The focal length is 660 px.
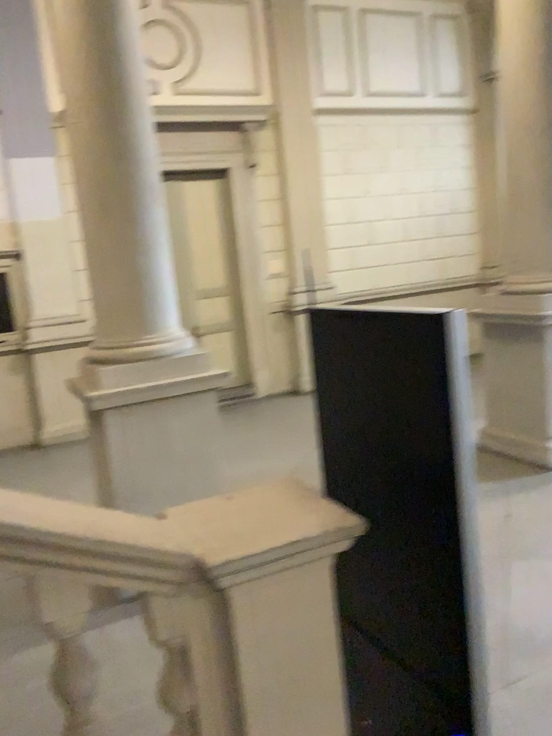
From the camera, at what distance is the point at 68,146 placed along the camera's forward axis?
12.9 ft

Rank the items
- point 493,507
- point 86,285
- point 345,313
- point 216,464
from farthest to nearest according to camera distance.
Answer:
point 493,507 → point 216,464 → point 86,285 → point 345,313

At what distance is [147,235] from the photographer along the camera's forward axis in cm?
405

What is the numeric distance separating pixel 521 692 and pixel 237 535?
6.37ft

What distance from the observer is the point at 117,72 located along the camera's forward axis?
3.88 meters

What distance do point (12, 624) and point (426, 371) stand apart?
10.8ft

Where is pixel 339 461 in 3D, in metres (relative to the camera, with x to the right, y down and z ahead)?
(0.21, 0.31, 2.22)

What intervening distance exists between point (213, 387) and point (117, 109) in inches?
70.4

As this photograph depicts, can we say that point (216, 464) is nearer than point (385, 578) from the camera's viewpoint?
No

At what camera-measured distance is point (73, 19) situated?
379cm

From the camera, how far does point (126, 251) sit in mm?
4040

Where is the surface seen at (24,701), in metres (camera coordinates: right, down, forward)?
(-1.22, 1.62, 3.22)

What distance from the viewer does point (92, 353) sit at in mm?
4097

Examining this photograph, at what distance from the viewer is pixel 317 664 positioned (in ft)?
6.00

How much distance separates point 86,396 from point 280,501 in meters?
2.29

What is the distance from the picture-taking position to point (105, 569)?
5.19 feet

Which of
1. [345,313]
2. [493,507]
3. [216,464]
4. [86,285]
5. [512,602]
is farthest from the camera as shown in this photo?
[493,507]

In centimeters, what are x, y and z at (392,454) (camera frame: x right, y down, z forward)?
(34, 26, 195)

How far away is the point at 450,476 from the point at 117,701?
2.19 metres

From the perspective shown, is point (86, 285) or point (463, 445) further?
point (86, 285)

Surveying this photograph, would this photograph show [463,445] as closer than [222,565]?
No

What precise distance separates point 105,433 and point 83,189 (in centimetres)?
148

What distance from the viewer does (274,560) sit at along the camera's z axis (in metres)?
1.65
